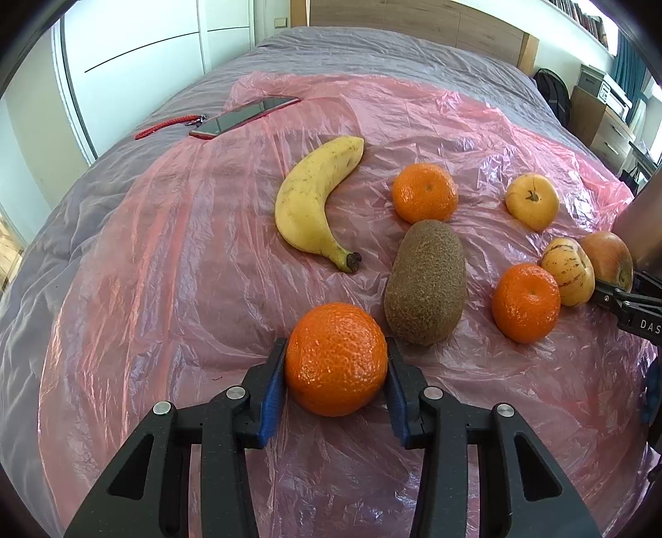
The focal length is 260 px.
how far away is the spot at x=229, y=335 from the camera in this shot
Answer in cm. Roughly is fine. 11
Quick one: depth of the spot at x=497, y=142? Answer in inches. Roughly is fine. 8
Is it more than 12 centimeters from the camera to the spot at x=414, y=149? Yes
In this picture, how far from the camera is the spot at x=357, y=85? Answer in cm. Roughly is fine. 28
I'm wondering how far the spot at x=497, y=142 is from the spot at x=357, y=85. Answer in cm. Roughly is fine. 20
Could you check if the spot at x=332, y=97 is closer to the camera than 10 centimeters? No
